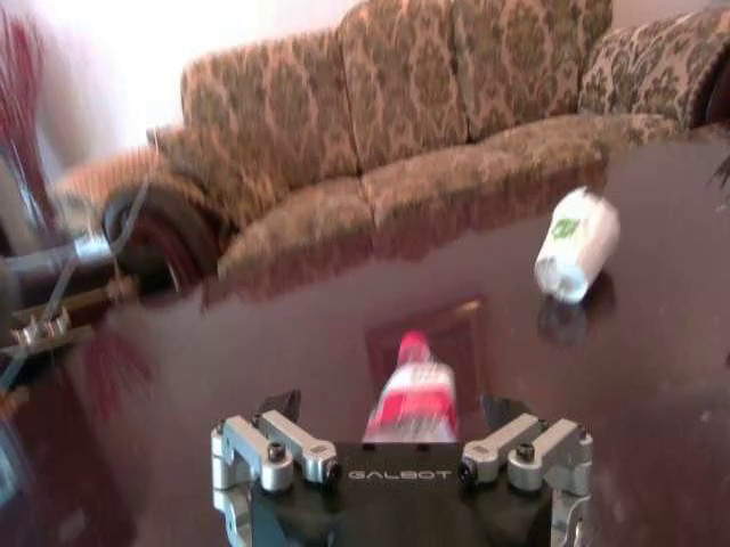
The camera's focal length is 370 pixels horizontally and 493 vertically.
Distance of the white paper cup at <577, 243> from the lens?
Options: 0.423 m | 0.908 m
0.423 m
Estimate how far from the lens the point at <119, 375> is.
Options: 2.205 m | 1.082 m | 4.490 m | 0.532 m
0.532 m
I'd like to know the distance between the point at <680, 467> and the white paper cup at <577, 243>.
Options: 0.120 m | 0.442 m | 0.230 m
0.230 m
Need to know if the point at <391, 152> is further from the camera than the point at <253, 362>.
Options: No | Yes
Yes
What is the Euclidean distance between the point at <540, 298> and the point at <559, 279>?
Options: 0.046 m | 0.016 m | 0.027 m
0.027 m
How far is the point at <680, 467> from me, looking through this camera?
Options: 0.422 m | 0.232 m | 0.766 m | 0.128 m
0.232 m
